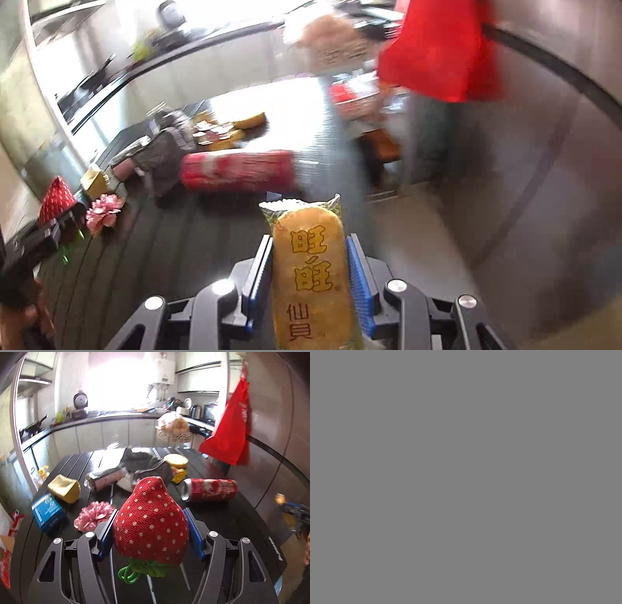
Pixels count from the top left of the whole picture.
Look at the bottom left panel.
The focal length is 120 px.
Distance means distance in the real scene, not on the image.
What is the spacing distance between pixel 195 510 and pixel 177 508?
209mm

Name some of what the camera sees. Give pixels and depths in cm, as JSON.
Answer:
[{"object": "wrapped pink tube", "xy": [108, 480], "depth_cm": 29.9}, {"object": "red can", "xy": [211, 489], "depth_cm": 26.3}, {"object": "black table", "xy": [222, 516], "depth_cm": 25.4}, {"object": "red bag", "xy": [231, 430], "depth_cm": 64.7}, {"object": "pink flower bow", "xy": [95, 515], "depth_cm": 20.0}, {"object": "yellow sponge", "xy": [176, 461], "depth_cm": 43.7}]

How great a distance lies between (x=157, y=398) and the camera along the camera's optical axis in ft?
6.173

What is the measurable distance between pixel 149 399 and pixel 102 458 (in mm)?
2005

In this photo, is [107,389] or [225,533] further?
[107,389]

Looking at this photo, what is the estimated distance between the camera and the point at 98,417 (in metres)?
1.385

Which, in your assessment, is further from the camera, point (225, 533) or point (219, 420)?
point (219, 420)

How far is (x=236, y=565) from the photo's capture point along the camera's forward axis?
0.049 metres

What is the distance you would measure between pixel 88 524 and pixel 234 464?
36.19 inches

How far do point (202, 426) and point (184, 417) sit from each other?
49.8cm

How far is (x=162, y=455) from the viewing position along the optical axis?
0.518m

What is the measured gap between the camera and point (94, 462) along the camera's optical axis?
445 millimetres

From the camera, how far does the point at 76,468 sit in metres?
0.403

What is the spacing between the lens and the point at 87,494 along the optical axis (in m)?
0.293

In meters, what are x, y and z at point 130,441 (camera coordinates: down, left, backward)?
(-0.631, 0.315, -1.719)

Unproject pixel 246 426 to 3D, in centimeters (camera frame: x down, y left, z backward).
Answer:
(-40.7, -69.2, -59.2)

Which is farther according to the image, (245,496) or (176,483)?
(245,496)

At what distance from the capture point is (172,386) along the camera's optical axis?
1760 millimetres
